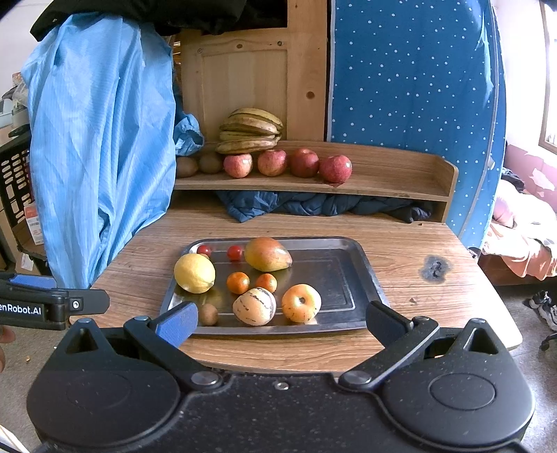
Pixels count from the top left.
straight-line distance the wooden table @ column 400, row 244 to the blue white-dotted board @ column 411, row 87:
14.3 in
Distance (the pale wooden panel @ column 244, row 77, pixel column 144, row 363):
24.3 in
point-to-point distance the light blue garment @ column 101, row 146–pixel column 168, row 325:
16.3 in
